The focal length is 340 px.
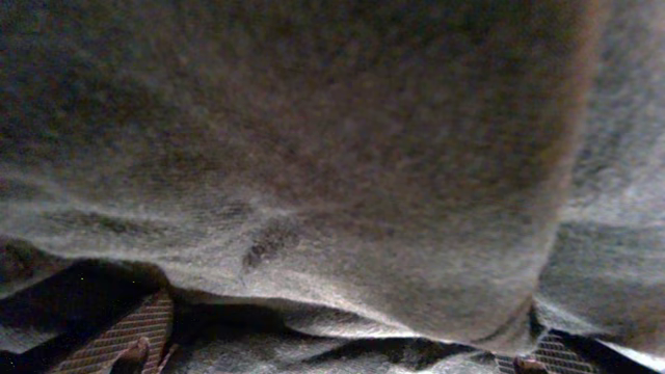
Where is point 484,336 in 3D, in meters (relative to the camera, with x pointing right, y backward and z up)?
(0.032, -0.072, -0.032)

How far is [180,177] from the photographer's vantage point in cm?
6.2

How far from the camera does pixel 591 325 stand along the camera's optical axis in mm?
69

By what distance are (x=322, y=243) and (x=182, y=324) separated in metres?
0.05

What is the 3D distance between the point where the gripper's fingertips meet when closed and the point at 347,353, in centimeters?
1.5

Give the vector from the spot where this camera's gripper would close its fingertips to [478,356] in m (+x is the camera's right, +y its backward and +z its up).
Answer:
(0.042, 0.000, -0.014)

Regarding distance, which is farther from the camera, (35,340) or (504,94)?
(35,340)

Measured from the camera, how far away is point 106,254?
7.1cm

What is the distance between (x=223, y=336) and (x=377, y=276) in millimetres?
50

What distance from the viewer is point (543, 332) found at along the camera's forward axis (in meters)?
0.07

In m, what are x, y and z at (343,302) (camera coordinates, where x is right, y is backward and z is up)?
(0.002, -0.077, -0.026)

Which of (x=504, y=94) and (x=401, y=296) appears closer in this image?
(x=504, y=94)

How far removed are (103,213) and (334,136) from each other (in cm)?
5.0

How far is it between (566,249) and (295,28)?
6.2cm

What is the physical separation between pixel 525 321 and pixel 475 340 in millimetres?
11

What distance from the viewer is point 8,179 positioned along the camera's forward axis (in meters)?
0.06

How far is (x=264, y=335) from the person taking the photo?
0.303 feet

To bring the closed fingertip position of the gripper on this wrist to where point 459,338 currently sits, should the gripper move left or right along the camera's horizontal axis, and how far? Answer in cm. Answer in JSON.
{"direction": "right", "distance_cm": 2.8}

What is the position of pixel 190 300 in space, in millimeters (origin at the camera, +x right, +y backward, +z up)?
(-38, -90, -30)

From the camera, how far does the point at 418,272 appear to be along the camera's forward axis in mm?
66

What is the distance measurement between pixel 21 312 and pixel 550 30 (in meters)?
0.12

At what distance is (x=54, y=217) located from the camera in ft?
0.22

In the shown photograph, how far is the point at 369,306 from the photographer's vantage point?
0.07m

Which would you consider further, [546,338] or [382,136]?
[546,338]
